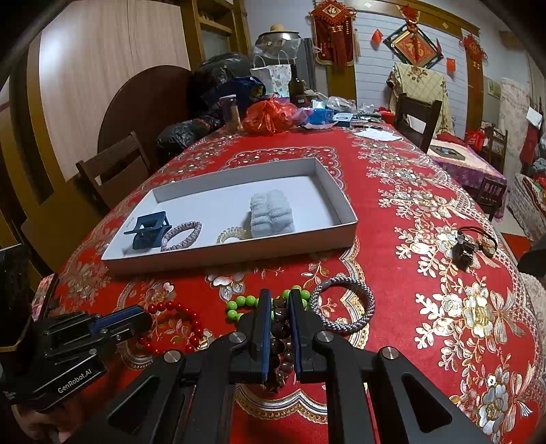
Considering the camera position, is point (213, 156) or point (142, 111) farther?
point (142, 111)

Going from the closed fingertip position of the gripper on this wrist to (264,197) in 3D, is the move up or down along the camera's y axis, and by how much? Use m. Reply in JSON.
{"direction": "up", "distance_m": 0.094}

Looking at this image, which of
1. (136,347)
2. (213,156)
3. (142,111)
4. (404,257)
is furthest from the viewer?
(142,111)

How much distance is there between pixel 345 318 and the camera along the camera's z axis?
0.545 ft

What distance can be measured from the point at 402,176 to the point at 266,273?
1.102ft

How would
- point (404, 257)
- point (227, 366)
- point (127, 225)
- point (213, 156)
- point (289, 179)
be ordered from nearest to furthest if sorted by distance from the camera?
point (227, 366) < point (404, 257) < point (127, 225) < point (289, 179) < point (213, 156)

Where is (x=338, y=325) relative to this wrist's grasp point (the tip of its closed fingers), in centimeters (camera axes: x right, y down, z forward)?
(5.0, 2.9, 2.5)

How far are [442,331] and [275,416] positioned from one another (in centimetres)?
15.7

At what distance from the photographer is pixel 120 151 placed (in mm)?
734

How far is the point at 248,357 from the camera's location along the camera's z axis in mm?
69

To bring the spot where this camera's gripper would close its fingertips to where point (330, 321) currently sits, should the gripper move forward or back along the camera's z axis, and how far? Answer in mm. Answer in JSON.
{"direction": "forward", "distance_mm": 29}

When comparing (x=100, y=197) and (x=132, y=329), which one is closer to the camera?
(x=132, y=329)

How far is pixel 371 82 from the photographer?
73.41 inches

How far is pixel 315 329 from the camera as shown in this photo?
0.08m

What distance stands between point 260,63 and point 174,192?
59.43 inches

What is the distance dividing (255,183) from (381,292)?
28.6 cm

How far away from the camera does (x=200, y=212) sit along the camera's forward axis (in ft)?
1.08

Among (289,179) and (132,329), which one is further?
(289,179)

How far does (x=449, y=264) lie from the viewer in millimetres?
182

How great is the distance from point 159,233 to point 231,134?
2.318 feet

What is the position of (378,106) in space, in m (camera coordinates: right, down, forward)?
(1.354, -1.777, 2.074)

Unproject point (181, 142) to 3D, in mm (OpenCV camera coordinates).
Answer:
(-438, -471, 840)

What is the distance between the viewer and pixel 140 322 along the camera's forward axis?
0.484 ft

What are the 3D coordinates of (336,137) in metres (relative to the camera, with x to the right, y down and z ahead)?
(0.198, -0.337, 0.589)

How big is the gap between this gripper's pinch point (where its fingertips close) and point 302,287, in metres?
0.07

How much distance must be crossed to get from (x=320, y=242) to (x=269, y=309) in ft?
0.44

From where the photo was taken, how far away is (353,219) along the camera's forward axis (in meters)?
0.22
